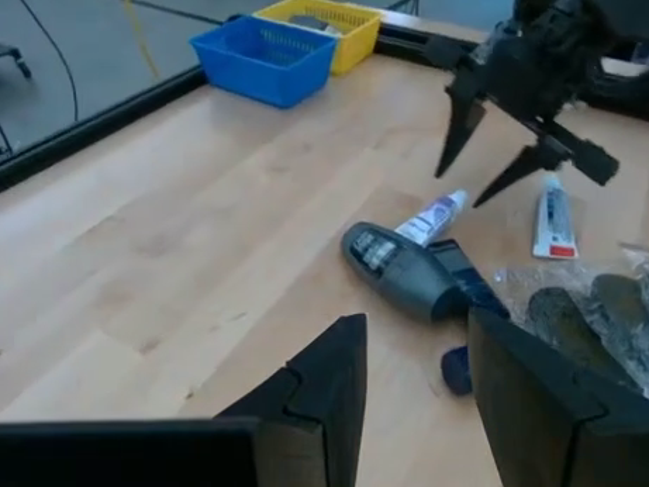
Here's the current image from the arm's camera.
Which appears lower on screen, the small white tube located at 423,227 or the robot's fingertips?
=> The robot's fingertips
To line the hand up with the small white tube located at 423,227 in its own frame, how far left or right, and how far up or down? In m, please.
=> Right 0.030m; down 0.060m
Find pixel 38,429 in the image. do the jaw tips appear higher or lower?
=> Higher
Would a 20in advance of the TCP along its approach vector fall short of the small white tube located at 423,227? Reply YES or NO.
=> NO
